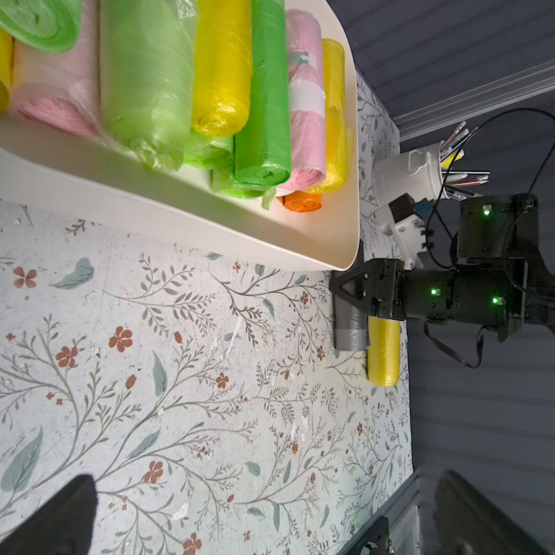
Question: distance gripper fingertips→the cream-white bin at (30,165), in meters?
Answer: ~0.137 m

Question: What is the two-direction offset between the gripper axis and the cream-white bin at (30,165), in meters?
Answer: Left by 0.089 m, up by 0.070 m

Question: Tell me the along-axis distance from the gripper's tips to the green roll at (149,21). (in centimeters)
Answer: ~14.6 cm

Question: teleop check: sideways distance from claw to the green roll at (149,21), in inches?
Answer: Left by 2.2 in

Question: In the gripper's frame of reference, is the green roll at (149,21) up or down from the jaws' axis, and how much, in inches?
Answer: Up by 4.9 in

